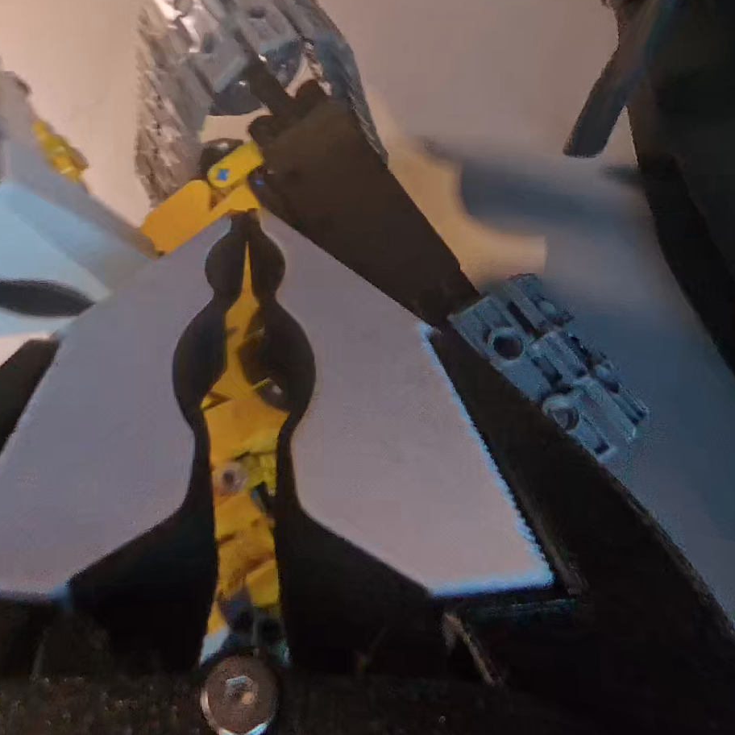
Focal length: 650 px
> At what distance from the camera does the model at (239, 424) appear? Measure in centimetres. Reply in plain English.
The range from the camera to the model at (239, 424) is 16.2 cm.
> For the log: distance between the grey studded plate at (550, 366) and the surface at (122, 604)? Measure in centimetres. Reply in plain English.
The real-world distance between the grey studded plate at (550, 366) and the surface at (122, 604) is approximately 9.4 cm.
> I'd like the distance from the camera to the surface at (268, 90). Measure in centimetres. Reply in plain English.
The surface at (268, 90) sits 15.9 cm from the camera.
